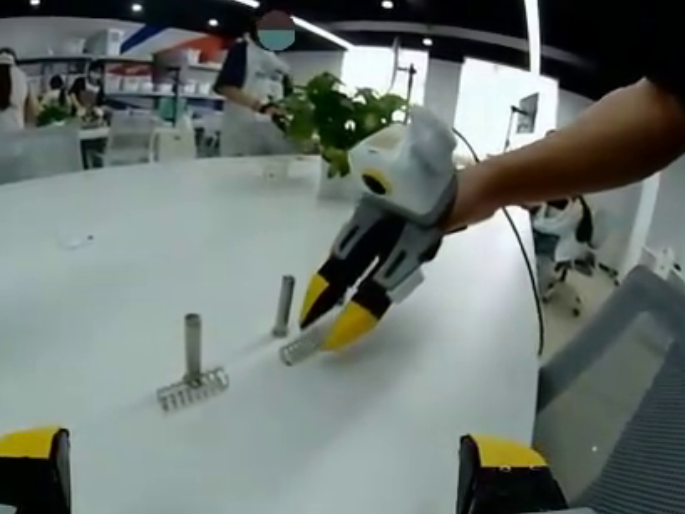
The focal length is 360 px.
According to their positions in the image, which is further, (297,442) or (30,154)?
(30,154)

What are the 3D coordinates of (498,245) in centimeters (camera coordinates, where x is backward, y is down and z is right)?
(-80.4, -3.1, 38.1)

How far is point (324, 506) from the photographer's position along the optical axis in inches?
6.43

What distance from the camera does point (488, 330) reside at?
0.398 metres

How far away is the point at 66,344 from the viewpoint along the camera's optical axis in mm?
222

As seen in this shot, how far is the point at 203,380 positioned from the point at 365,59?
5.698 meters

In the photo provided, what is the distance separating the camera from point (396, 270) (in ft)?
0.910

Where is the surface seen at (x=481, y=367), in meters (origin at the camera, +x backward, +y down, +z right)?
(-0.324, 0.106, 0.143)

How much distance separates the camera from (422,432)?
23.2cm

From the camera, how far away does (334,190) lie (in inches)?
35.32

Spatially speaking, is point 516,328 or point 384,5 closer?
point 516,328

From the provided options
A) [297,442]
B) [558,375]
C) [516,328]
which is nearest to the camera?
[297,442]

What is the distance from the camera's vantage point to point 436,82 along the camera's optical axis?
4646mm

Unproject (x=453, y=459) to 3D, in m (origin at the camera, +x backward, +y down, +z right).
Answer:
(-0.212, 0.138, 0.084)

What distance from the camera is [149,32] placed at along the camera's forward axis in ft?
12.580

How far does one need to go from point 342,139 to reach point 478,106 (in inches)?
176.63

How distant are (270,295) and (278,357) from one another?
0.106 m

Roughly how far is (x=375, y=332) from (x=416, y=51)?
5.446 m

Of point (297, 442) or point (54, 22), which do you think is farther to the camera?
point (54, 22)

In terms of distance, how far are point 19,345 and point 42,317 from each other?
49 mm

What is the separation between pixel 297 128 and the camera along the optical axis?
0.889 m

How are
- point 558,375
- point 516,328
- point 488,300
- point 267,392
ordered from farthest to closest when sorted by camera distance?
point 488,300, point 516,328, point 558,375, point 267,392

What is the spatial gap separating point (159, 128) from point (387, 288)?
3.167 metres
